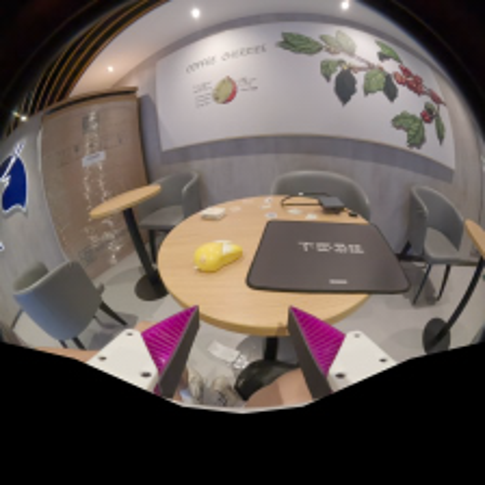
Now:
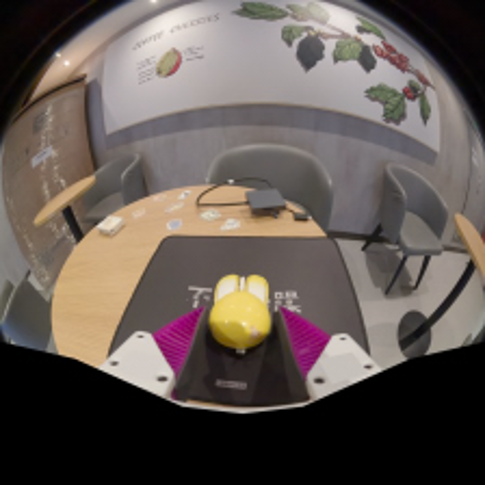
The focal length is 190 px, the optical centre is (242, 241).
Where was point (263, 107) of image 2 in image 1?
[310, 137]
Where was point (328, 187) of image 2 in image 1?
[366, 205]
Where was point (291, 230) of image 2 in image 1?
[349, 220]
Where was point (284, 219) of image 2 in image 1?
[344, 216]
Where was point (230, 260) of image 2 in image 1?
[319, 232]
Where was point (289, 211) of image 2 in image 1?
[345, 211]
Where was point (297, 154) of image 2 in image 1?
[340, 180]
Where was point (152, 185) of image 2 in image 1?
[207, 202]
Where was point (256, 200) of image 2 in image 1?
[326, 202]
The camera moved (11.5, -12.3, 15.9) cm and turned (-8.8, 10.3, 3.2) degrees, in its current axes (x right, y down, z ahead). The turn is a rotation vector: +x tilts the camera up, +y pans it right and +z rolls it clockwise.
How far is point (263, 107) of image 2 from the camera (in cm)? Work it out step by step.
In image 1: (310, 137)
Lens distortion: too large to triangulate
Depth by eye: about 99.7 cm
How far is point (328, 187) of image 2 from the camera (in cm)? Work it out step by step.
In image 1: (366, 205)
Lens distortion: too large to triangulate
Depth by eye: about 77.3 cm
